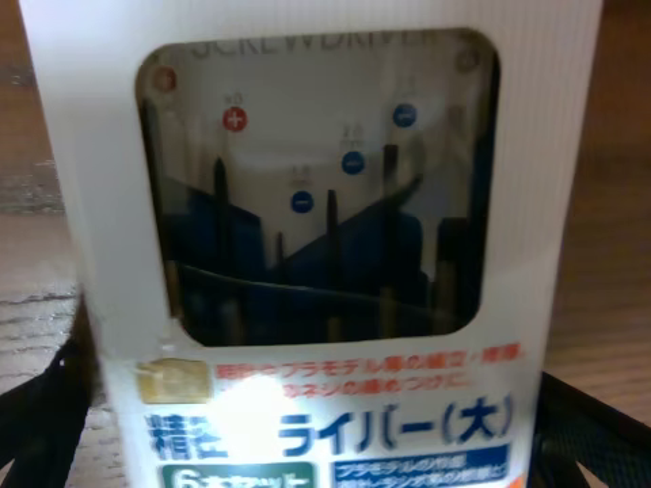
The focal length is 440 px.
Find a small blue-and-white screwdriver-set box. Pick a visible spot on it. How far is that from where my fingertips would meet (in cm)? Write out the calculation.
Where the fingertips would meet: pixel (287, 403), depth ≈ 9.5 cm
Small blue-and-white screwdriver-set box: pixel (315, 147), depth ≈ 7.2 cm
Ahead = object depth − fingertip depth = 7.2 − 9.5 = -2.3 cm
Right of the fingertips ≈ 0.5 cm
Down from the fingertips ≈ -5.0 cm
Distance = √(ahead² + right² + down²) = √((-2.3)² + 0.5² + (-5.0)²) = 5.5 cm
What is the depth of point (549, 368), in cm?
10.1
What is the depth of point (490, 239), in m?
0.066
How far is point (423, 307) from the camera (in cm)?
7.3
